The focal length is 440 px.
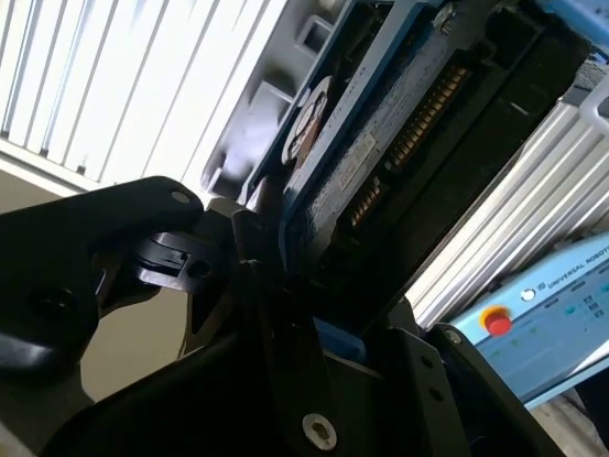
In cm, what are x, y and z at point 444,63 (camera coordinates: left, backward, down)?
(-3.0, -9.5, -3.5)

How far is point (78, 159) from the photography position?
46.4cm

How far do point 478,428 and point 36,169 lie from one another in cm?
51.5

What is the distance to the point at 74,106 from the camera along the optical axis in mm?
436

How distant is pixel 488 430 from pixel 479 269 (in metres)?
0.487

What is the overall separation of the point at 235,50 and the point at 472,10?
359 millimetres

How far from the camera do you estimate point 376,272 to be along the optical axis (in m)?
0.107

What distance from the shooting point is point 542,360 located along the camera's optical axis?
0.593 m

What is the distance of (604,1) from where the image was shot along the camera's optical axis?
0.255 feet

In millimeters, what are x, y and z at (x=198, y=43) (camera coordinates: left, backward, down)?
(100, -412, -175)

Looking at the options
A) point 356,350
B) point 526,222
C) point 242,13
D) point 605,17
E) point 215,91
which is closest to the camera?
point 605,17

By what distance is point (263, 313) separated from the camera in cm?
8.6

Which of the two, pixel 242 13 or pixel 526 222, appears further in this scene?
pixel 526 222

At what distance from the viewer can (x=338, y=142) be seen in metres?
0.129

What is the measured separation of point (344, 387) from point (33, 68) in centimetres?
46.5

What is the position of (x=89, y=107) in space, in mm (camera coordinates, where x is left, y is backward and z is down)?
(218, -437, -123)

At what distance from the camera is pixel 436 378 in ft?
0.312

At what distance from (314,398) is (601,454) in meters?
1.002

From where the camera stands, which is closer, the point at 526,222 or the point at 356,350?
the point at 356,350

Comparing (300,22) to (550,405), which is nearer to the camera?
(300,22)

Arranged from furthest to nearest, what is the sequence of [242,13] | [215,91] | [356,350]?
[215,91] → [242,13] → [356,350]

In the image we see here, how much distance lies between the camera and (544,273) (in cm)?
51.7

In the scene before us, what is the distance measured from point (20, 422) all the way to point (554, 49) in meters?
0.109
